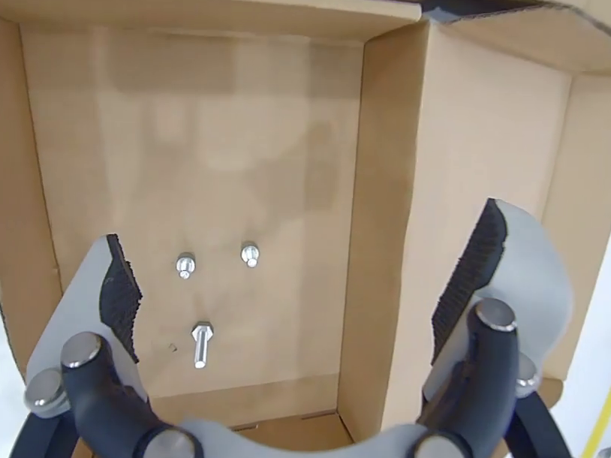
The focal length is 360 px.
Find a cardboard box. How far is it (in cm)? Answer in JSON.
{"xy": [185, 55], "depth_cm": 21.5}
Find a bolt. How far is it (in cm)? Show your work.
Position in the image: (202, 331)
Opposite edges: (202, 322), (202, 368)
Size in the image = 368 − 322 = 46 px
Real size ≈ 3.4 cm
Distance = focal length × real size / size in the image = 360 × 3.4 / 46 = 26.6 cm
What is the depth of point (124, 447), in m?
0.062
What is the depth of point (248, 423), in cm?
30.6
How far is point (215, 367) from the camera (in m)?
0.282
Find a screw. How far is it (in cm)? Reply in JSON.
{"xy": [185, 265], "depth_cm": 24.3}
